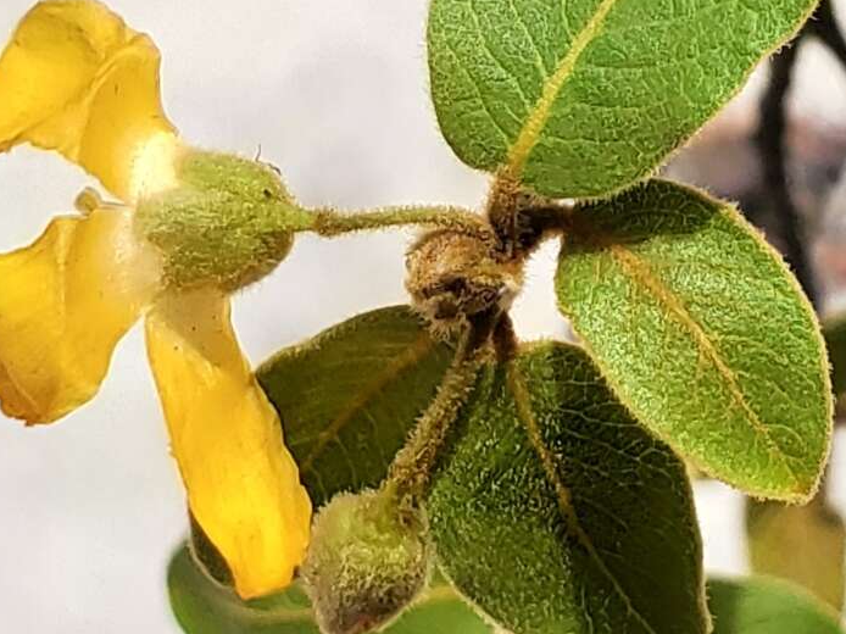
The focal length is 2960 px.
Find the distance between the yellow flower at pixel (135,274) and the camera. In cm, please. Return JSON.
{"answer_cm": 22.8}
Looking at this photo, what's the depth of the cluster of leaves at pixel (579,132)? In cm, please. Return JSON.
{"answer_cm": 23.1}
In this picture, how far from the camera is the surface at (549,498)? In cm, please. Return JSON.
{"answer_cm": 24.4}
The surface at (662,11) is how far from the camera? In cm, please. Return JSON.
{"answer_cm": 22.8}
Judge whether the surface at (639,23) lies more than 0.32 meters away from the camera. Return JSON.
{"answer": false}
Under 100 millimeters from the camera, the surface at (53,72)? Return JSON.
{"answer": false}
